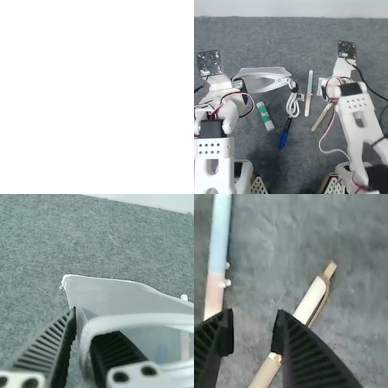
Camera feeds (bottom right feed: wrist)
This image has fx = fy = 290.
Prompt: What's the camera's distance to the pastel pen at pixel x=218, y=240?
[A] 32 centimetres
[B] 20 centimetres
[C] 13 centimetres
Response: [B] 20 centimetres

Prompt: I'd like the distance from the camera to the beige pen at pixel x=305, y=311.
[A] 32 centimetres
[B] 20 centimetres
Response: [B] 20 centimetres

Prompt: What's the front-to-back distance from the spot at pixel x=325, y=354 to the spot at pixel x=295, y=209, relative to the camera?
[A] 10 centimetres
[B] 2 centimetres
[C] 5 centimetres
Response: [A] 10 centimetres

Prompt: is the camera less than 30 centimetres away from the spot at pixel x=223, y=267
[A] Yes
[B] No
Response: [A] Yes

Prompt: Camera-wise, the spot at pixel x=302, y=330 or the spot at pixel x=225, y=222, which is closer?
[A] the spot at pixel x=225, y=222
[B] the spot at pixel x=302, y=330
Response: [B] the spot at pixel x=302, y=330

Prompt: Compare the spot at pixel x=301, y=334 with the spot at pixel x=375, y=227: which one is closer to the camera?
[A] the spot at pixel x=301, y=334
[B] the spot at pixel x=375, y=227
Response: [A] the spot at pixel x=301, y=334

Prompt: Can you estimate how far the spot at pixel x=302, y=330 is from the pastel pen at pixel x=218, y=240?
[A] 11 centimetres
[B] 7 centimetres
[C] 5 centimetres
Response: [A] 11 centimetres

